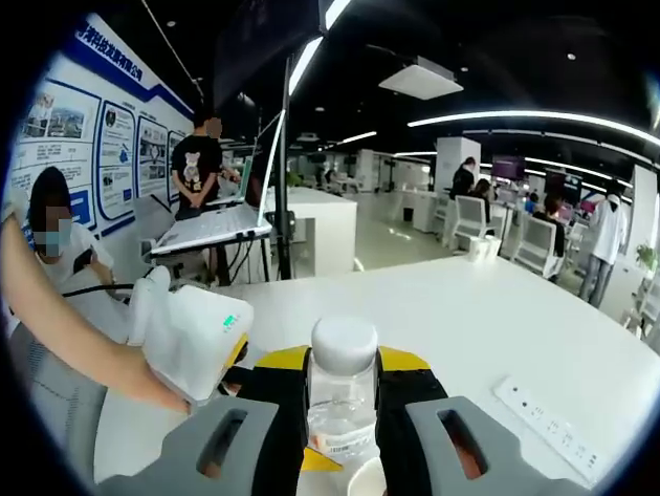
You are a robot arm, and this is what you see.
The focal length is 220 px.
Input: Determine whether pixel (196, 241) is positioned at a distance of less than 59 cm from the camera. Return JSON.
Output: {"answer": true}
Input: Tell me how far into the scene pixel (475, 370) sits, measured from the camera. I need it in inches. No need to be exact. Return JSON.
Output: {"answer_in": 10}
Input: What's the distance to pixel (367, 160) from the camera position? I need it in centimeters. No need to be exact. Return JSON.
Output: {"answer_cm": 476}
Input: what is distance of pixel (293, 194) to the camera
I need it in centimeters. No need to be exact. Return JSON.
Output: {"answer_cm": 258}
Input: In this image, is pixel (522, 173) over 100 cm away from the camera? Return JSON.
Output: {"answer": true}
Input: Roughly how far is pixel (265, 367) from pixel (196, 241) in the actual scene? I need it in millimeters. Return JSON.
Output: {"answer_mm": 385}
